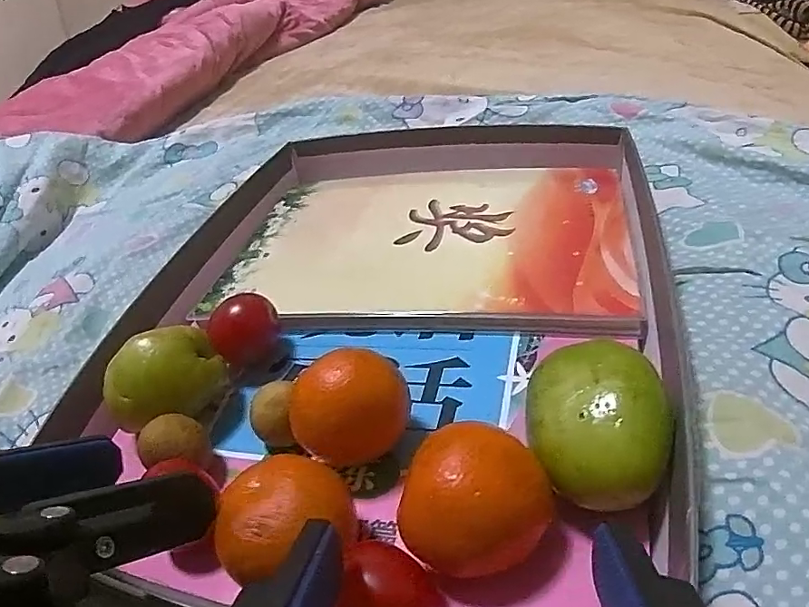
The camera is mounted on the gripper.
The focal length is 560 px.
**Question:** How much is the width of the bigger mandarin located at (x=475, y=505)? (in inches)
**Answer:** 1.5 in

